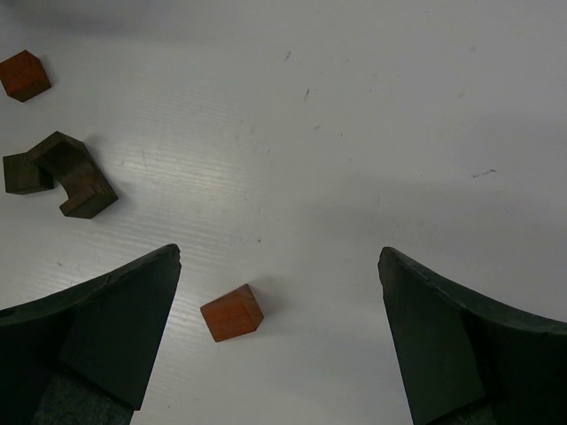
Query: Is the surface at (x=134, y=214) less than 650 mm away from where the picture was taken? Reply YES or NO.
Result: YES.
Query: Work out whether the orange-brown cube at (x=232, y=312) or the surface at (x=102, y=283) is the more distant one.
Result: orange-brown cube at (x=232, y=312)
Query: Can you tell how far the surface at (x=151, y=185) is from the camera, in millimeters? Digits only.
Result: 278
